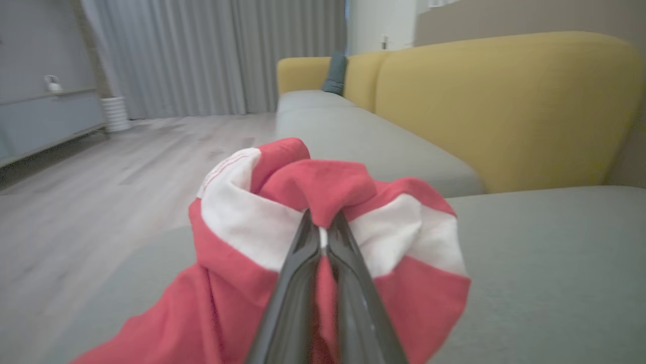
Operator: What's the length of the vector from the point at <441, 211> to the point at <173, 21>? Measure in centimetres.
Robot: About 401.6cm
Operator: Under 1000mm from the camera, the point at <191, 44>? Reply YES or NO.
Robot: NO
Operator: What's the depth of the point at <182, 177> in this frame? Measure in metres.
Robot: About 1.521m
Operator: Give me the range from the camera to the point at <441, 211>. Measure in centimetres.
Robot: About 11.3cm
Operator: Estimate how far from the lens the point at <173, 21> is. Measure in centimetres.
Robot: About 294.3cm
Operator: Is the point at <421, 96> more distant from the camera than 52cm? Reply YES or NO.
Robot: YES
